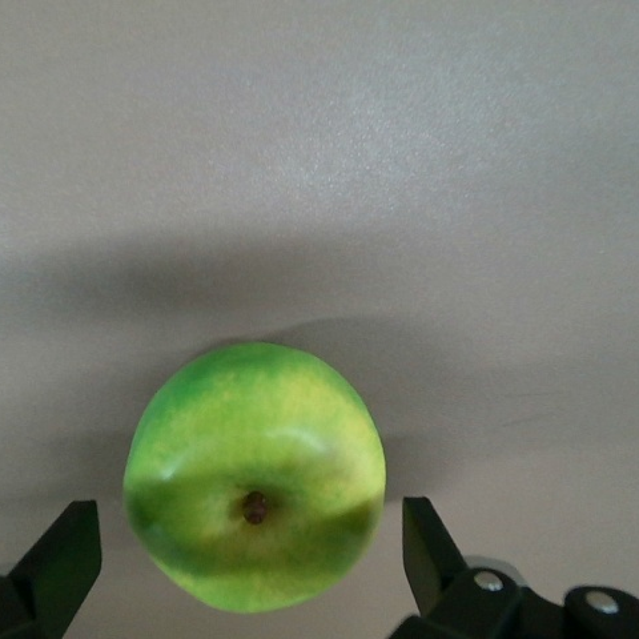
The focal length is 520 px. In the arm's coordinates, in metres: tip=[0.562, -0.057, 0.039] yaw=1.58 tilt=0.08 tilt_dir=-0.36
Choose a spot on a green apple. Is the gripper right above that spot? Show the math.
Green apple: at (253, 486)
Going straight down, the gripper lands at: (251, 509)
Offset right in the image ≈ 0.003 m
Offset up in the image ≈ 0.017 m
Image right, in the arm's axes = (cos(yaw), sin(yaw)) = (cos(1.58), sin(1.58)) = (-0.009, 1.000)
Image up, in the arm's axes = (-sin(yaw), cos(yaw)) = (-1.000, -0.009)
Move = offset right × image right + offset up × image up = 0.003 × (-0.009, 1.000) + 0.017 × (-1.000, -0.009) = (-0.017, 0.003) m
Target = tip + move = (0.562, -0.057) + (-0.017, 0.003) = (0.545, -0.054) m
Distance to move = √((-0.017)² + 0.003²) = 0.017 m
Lined up (within 0.02 m)? 0.017 < 0.02, so yes
